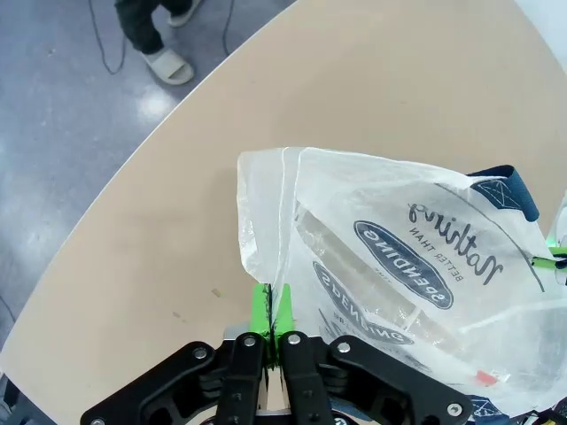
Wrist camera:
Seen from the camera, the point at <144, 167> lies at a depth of 14.3 inches.
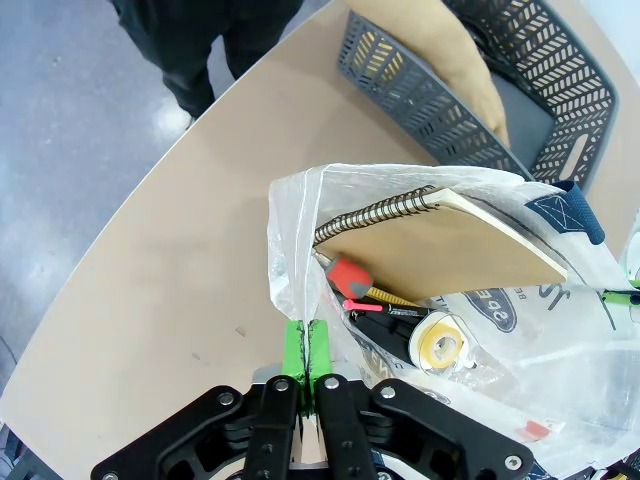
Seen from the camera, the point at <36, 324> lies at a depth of 45.6 inches.
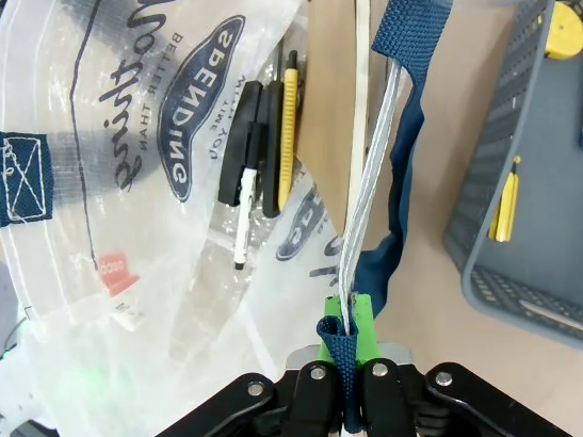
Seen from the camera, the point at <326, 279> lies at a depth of 14.3 inches.
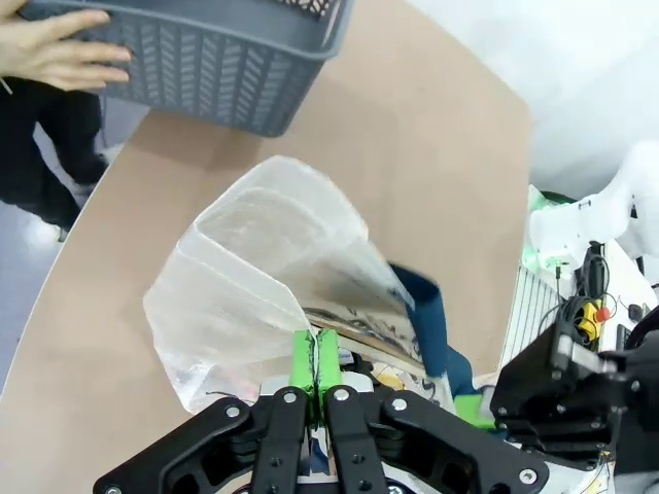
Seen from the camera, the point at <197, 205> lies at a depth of 15.0 inches.
